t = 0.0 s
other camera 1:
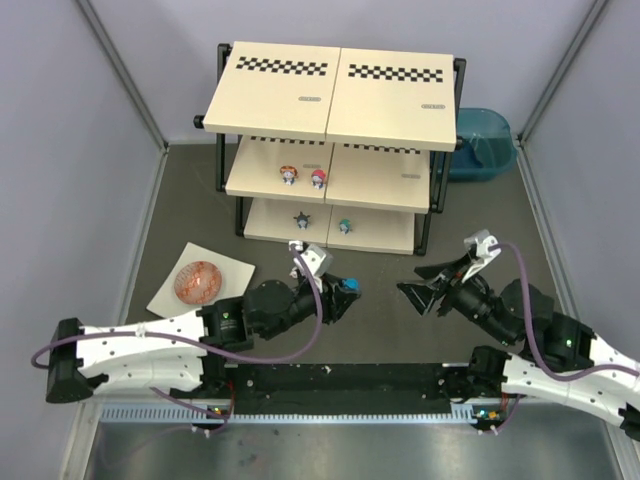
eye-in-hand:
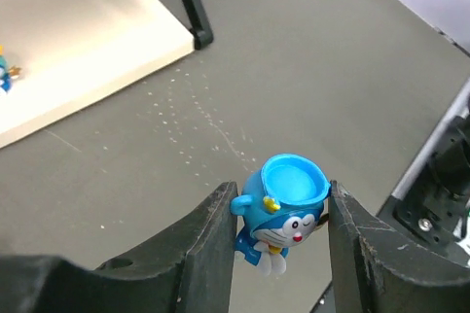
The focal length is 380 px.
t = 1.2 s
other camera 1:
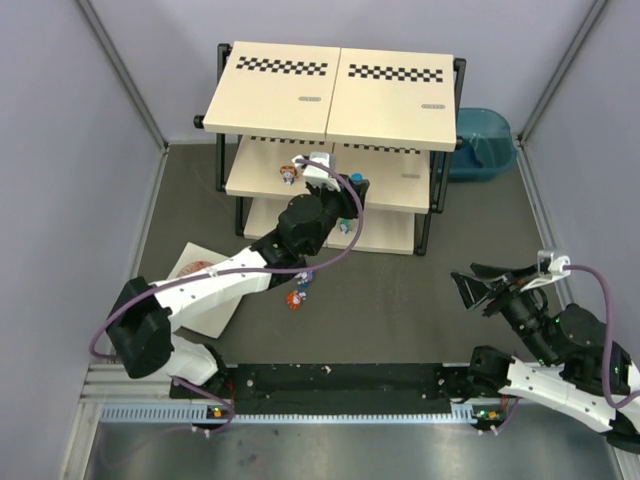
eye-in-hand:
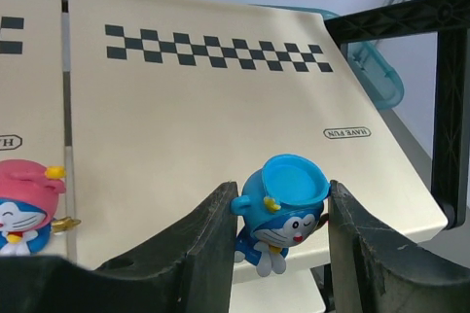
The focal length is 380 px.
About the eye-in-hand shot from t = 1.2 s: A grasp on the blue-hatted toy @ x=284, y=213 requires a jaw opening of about 2.7 centimeters.
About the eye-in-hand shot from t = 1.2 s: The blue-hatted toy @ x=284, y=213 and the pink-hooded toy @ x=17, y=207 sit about 9.8 centimeters from each other.
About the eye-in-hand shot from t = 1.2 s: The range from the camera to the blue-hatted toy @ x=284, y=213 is 12.0 centimeters.
